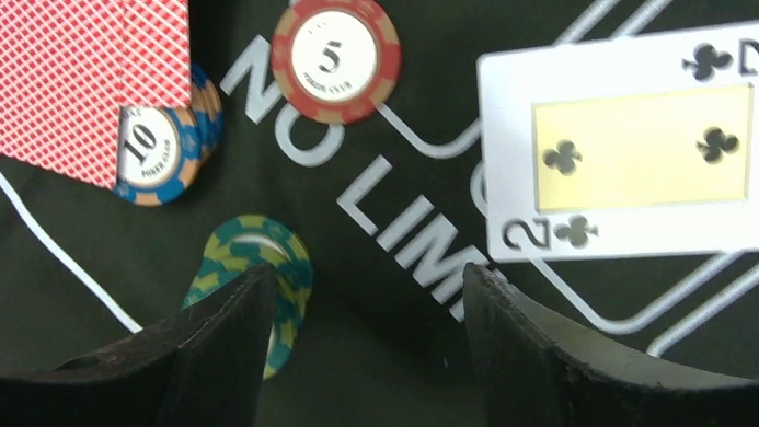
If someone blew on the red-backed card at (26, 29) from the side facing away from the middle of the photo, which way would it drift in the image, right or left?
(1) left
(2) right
2
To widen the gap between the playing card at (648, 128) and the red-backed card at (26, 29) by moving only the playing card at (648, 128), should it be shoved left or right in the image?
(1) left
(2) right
2
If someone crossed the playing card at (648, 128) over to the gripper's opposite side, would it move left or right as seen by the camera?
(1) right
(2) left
2
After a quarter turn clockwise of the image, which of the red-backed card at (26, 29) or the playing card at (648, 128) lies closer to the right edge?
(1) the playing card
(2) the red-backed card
2
